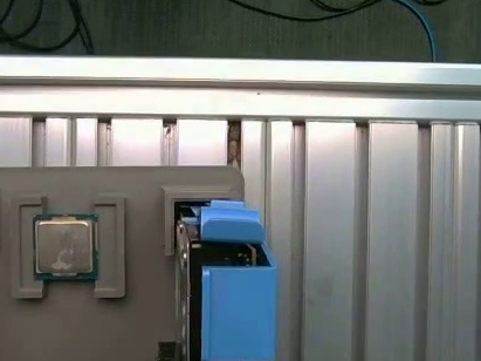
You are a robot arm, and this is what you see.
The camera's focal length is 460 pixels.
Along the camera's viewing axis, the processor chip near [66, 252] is 10.4 inches out.
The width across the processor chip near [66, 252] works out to 1.3 inches.
